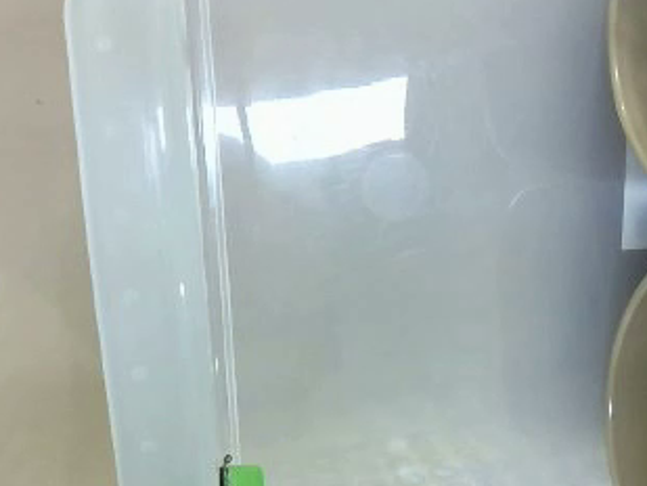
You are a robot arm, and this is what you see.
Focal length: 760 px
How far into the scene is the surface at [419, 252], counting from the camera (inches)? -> Roughly 7.3 inches from the viewpoint.
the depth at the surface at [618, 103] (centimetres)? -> Approximately 16.2 centimetres.
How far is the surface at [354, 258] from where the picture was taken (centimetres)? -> The camera is 18.3 centimetres from the surface at [354, 258].
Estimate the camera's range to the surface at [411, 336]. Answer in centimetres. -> 19.1 centimetres or so.
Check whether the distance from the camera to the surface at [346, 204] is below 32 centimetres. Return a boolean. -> true
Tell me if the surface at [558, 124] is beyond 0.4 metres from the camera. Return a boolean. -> false
